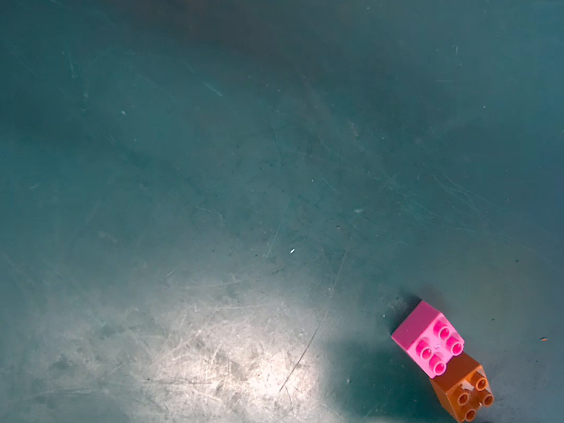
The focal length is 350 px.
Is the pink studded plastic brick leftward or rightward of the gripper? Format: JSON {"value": "right"}
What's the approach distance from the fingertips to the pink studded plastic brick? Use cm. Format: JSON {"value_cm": 10.1}
